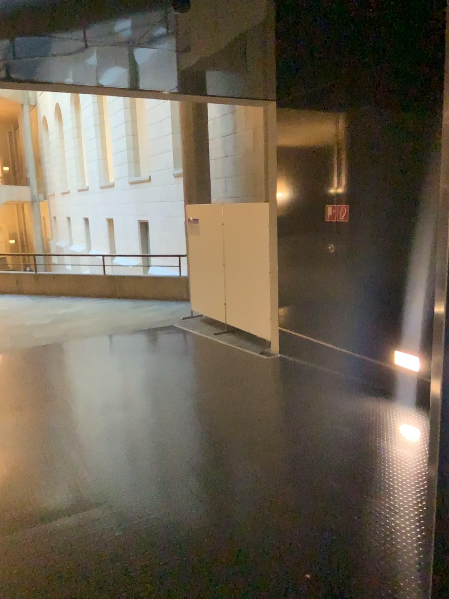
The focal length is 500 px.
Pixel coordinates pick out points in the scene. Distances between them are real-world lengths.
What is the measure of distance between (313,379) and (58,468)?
2.48 metres

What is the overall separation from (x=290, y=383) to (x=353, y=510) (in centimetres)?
209

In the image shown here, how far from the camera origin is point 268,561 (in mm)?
2221

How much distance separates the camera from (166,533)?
2.48 metres

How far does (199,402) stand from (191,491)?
1.41 meters

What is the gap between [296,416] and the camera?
3883mm

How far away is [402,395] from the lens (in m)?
4.19

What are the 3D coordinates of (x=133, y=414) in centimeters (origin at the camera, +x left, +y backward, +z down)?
(74, -409, 99)

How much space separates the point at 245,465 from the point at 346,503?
701 mm

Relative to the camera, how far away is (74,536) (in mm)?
2520

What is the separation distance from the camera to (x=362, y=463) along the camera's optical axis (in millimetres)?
3025

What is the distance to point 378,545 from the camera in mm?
2307

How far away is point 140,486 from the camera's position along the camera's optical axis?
9.77 feet

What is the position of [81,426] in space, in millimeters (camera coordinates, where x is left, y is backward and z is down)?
(1105, -3891, 1037)

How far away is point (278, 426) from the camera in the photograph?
3.71m

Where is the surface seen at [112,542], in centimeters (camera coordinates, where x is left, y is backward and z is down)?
(54, -244, 122)
